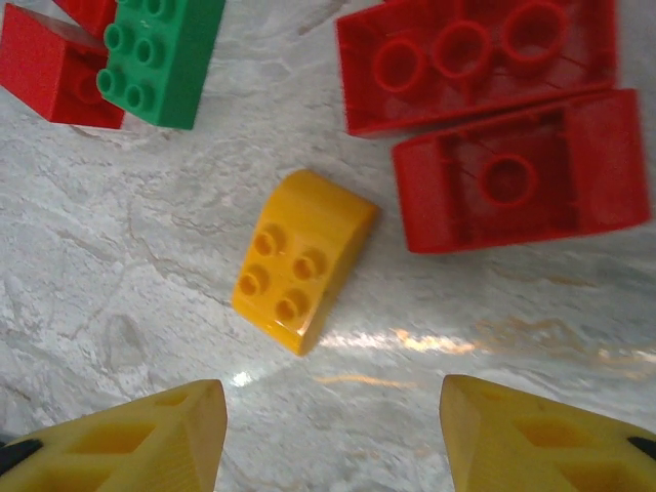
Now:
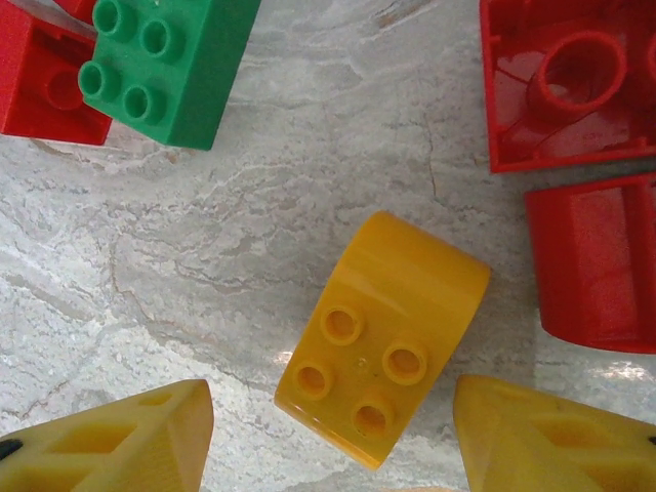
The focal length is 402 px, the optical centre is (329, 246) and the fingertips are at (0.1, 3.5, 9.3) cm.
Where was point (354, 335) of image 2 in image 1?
[273, 252]
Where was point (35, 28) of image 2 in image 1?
[68, 47]
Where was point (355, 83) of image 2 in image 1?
[285, 76]
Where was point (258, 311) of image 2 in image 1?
[228, 248]
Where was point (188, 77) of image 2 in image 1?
[168, 77]
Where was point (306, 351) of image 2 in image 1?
[247, 266]
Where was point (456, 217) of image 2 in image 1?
[355, 172]
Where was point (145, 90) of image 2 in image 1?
[138, 87]
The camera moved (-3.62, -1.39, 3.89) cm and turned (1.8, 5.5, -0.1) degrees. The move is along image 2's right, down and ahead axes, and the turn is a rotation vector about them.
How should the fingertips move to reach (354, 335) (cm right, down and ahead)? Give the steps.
Match in image 1: (273, 252)
Lens distortion: small
Corrected for the turn = (273, 252) rotated by (-1.8, -5.5, 0.1) degrees = (233, 265)
Parallax in x = 233 - 354 = -121 px
Pixels from centre = 233 - 329 = -96 px
Depth = (focal length * move right - pixels from centre * move ahead) / parallax = (402 * (-3.62) - (-96) * 3.89) / (-121) = (-1455.24 - (-373.44)) / (-121) = -1081.8 / (-121) = 8.9 cm
Right of the camera = (x - centre x) * depth / focal length = (354 - 329) * 8.9 / 402 = 0.6 cm
Down from the camera = (y - centre y) * depth / focal length = (335 - 246) * 8.9 / 402 = 2.0 cm
Offset = (right, down, depth) - fingertips = (0.6, 2.0, 8.9) - (0.1, 3.5, 9.3) = (0.5, -1.5, -0.4) cm
Between the fingers? maybe
